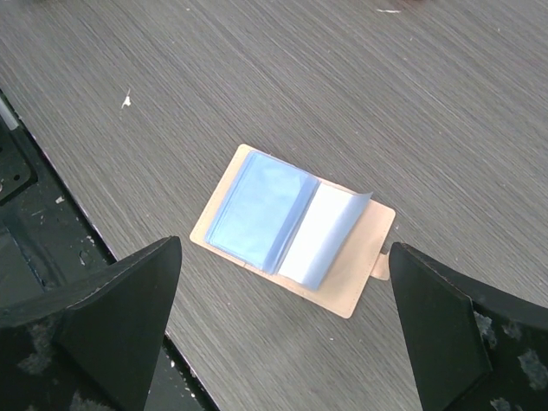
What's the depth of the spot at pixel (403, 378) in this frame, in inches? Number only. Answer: 11.6
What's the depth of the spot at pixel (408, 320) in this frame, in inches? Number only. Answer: 4.9
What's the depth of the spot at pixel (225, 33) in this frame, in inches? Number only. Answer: 16.1
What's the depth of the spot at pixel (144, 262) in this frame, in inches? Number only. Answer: 4.7
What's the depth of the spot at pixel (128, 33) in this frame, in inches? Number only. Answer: 16.7
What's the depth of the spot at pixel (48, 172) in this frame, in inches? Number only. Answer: 15.2
